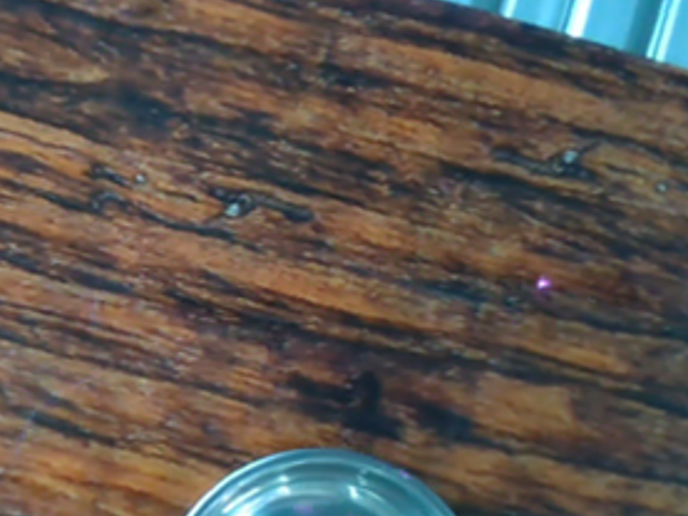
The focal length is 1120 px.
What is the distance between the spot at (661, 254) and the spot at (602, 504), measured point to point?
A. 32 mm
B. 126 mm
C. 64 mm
C. 64 mm
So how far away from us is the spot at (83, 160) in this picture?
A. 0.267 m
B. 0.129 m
A. 0.267 m
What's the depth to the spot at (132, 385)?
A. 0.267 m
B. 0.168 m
A. 0.267 m
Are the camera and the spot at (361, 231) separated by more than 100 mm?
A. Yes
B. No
A. Yes
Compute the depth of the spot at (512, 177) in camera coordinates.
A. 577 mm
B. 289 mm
B. 289 mm
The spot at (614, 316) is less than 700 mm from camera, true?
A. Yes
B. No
A. Yes
